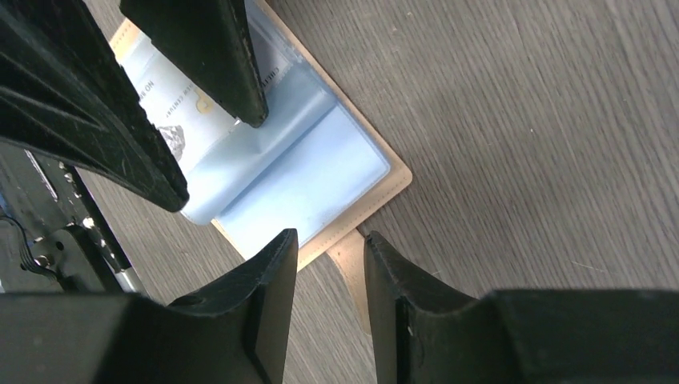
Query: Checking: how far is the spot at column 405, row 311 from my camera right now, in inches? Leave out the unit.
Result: 2.6
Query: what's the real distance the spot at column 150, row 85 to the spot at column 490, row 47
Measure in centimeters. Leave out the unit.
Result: 16.6
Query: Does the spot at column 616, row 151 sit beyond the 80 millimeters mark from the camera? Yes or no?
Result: yes
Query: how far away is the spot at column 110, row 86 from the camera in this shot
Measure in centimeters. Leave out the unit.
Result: 9.1
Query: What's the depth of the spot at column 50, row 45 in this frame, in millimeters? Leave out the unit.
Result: 79
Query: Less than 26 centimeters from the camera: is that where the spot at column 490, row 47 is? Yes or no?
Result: yes
